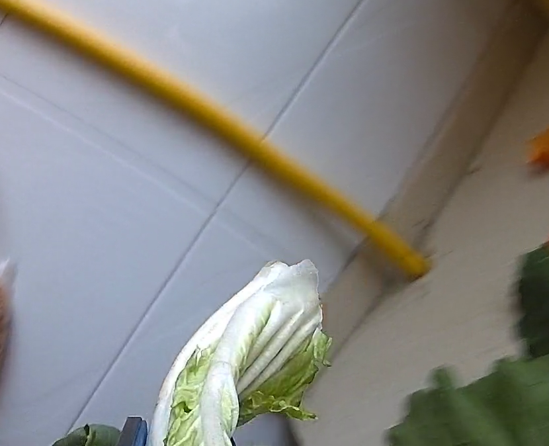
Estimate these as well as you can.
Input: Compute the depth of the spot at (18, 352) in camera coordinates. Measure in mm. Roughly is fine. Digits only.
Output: 401
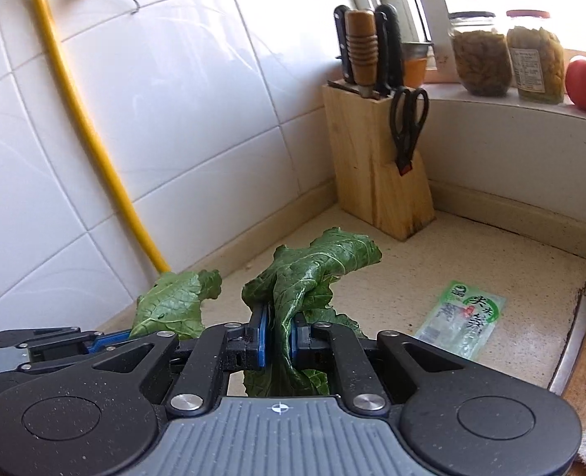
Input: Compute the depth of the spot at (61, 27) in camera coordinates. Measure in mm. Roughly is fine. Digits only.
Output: 232
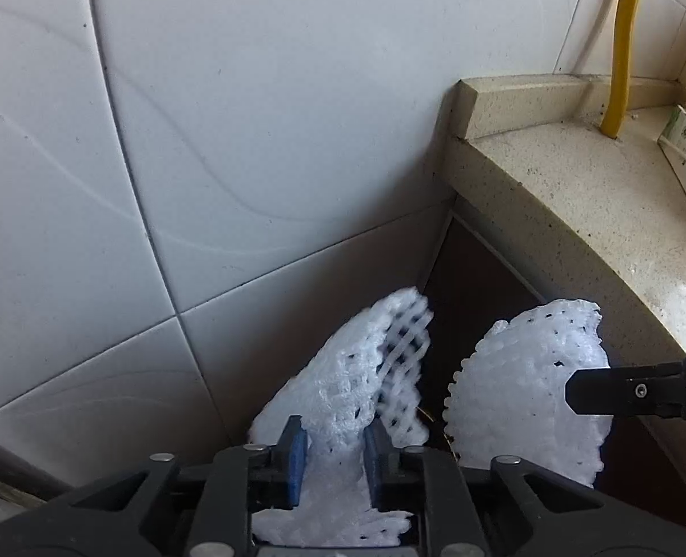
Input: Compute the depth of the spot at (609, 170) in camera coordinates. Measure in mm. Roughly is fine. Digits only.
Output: 295
